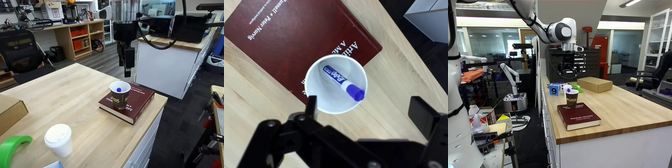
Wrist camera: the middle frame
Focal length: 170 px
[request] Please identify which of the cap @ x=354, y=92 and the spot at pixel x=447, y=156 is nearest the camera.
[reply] the spot at pixel x=447, y=156
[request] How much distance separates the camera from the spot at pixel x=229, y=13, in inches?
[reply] 13.2 inches
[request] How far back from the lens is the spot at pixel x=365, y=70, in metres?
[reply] 0.385 metres
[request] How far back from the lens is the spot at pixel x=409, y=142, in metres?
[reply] 0.097 metres
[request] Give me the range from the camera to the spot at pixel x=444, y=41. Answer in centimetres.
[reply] 110.6 centimetres
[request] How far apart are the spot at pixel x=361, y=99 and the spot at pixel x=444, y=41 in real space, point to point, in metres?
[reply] 1.123 metres
